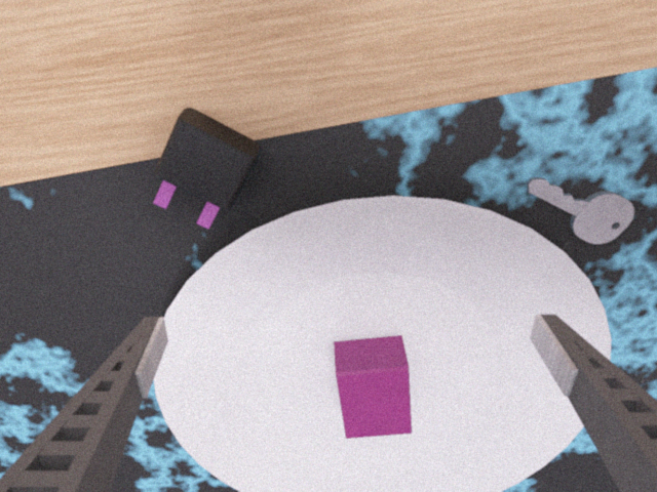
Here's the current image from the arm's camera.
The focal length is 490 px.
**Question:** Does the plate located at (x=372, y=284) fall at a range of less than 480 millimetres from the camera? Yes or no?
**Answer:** yes

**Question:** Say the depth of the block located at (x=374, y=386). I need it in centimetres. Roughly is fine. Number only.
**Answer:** 27

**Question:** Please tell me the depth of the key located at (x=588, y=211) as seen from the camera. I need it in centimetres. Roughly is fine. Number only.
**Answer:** 25

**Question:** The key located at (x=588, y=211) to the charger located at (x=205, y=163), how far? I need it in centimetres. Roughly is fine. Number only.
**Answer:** 18

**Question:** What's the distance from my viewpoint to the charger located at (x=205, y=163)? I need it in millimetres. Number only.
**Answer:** 209

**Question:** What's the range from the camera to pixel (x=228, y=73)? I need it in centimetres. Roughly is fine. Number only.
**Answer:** 21

